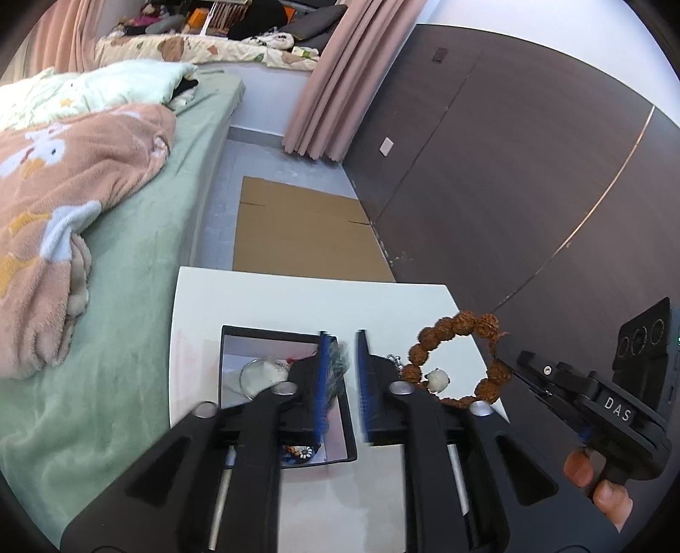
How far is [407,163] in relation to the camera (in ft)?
3.797

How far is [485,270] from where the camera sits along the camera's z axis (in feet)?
2.488

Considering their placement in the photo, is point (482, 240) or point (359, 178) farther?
point (359, 178)

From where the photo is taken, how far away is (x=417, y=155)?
109.1 cm

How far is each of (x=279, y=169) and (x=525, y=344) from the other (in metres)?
1.475

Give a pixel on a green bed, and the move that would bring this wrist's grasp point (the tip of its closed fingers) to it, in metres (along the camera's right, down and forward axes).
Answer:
(128,298), offset (-0.237, -0.006, 0.091)

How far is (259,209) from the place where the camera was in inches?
44.33

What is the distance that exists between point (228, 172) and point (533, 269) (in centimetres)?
140.4

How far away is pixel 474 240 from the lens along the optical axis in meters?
0.811

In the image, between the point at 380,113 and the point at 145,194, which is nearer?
the point at 145,194

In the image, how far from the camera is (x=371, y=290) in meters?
0.392

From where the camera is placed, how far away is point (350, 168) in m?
1.663

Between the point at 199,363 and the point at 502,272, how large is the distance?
2.654 feet

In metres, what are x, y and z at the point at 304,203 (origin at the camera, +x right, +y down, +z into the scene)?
(-0.183, -0.355, 1.293)

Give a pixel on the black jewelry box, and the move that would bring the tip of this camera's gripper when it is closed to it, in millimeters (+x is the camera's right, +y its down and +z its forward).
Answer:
(238, 352), offset (-100, 44, 106)

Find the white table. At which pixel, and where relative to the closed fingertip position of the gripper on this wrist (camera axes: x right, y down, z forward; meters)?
(298, 306), offset (-0.051, 0.007, 0.189)

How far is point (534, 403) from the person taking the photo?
519 mm

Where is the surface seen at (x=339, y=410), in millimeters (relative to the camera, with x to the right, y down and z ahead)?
(0, 119, 205)

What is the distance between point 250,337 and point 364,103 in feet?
5.322

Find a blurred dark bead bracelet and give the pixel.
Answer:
(338, 365)

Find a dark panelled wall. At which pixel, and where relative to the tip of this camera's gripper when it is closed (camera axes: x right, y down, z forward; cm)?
[511, 191], offset (54.8, -29.6, 54.8)

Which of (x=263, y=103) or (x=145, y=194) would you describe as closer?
(x=145, y=194)
